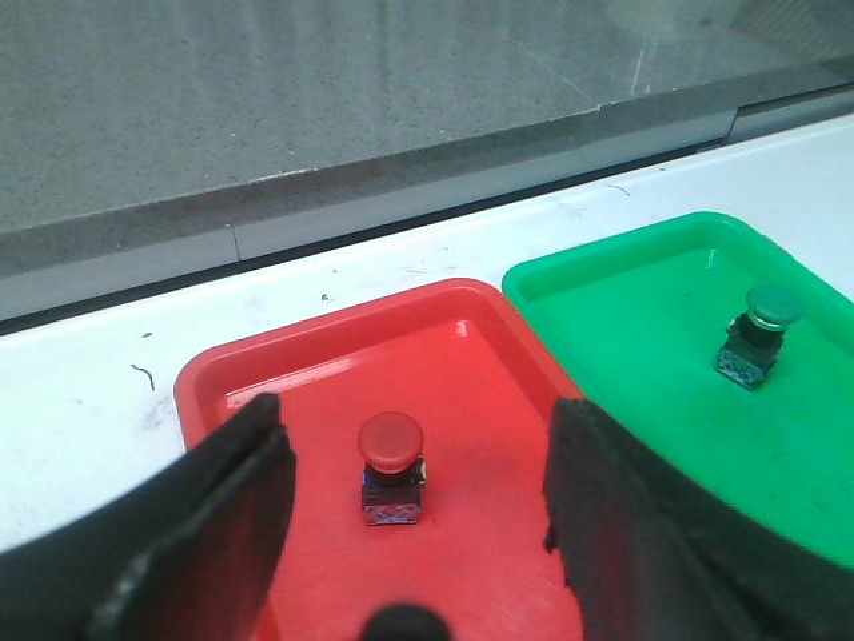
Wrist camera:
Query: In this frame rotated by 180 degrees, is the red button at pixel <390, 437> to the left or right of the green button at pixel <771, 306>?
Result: right
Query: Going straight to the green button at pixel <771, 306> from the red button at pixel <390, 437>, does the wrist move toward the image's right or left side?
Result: right
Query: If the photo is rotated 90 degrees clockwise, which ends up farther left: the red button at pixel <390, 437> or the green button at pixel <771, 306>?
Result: the red button
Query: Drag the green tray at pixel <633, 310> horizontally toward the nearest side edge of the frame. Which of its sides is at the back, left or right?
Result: left
